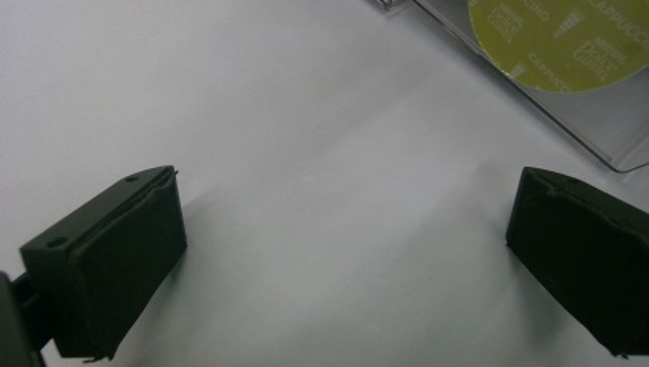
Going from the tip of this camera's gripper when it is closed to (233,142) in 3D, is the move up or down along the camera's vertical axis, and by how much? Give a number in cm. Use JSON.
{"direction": "up", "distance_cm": 2.1}

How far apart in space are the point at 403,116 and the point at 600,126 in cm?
6.8

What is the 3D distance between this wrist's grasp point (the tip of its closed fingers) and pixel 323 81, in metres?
0.046

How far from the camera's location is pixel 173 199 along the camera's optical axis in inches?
3.10

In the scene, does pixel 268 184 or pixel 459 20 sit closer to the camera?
pixel 268 184

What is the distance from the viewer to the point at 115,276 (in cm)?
6.1

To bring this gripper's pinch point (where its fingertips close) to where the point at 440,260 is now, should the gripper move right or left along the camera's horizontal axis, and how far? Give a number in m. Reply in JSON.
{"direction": "right", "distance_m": 0.024}

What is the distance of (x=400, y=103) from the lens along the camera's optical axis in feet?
0.381

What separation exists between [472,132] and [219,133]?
3.34 inches

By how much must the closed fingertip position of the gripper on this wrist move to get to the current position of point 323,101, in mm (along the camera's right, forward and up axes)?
(-10, 3, 36)

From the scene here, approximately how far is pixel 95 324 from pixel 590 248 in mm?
91

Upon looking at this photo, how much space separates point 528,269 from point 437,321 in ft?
0.090

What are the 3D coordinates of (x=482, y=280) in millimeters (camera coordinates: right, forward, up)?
(45, 93, -27)

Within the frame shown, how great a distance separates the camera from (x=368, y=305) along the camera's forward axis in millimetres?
91

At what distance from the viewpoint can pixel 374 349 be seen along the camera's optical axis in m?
0.087

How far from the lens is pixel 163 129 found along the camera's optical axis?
11.2 centimetres

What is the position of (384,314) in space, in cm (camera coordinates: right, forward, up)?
(1.6, 9.0, -3.5)

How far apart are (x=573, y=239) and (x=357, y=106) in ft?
0.240

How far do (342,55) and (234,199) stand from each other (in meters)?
0.067

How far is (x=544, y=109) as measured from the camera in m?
0.115

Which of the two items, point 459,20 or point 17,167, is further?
point 459,20

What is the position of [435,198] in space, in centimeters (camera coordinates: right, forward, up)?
(3.4, 10.3, -0.4)

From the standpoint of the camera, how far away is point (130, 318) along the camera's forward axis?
6.5 cm

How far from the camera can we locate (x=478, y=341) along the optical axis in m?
0.087
